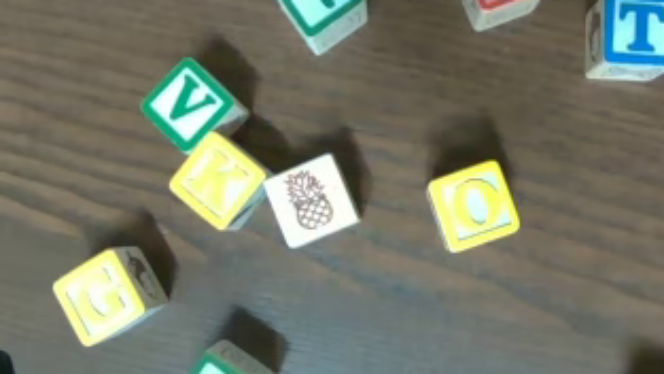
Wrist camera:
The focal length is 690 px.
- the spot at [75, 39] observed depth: 13 inches
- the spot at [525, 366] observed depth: 12 inches
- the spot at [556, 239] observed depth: 12 inches
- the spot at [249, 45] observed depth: 13 inches
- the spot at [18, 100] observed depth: 13 inches
